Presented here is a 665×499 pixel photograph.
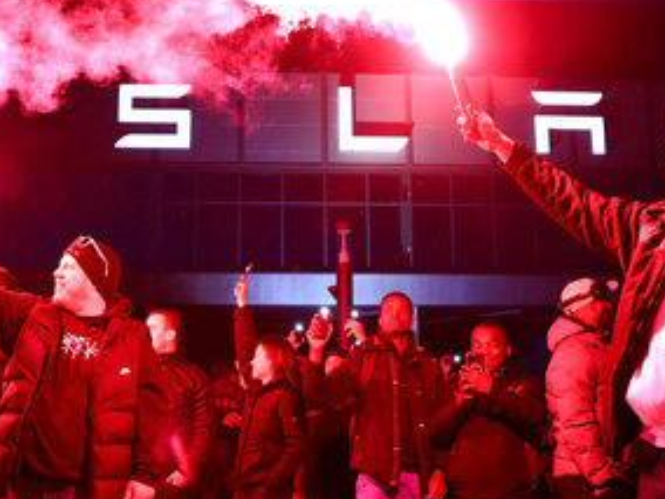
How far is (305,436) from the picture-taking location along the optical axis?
7.87 m

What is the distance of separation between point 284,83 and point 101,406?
22.2 meters

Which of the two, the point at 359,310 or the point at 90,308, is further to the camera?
the point at 359,310

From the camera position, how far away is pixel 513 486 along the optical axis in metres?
6.74

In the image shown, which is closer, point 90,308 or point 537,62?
point 90,308

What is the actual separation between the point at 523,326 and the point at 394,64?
9.14 meters

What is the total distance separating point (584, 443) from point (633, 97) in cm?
2343

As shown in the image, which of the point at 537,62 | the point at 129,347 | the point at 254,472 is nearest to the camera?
the point at 129,347

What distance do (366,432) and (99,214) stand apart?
2143 centimetres

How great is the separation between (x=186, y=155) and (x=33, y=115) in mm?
4317

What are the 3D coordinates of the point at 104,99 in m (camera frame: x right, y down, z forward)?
(-6.20, -4.07, 27.04)

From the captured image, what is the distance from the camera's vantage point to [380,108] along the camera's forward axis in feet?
88.8

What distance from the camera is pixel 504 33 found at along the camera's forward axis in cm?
3180

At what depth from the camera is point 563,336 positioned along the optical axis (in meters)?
6.76

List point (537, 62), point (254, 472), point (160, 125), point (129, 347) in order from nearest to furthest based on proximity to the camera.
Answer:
point (129, 347) < point (254, 472) < point (160, 125) < point (537, 62)

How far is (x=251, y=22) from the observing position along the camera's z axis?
25.8 m

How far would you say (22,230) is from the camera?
27.3 metres

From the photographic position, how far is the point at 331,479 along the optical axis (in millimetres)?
9023

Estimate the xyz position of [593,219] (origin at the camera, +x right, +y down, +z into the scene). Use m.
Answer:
(1.03, -0.12, 3.93)

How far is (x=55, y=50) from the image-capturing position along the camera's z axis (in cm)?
2089

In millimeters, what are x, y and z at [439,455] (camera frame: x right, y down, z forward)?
(771, 1492, 7248)

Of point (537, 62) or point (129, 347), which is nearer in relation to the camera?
point (129, 347)

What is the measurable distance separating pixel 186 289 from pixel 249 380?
18.8 meters
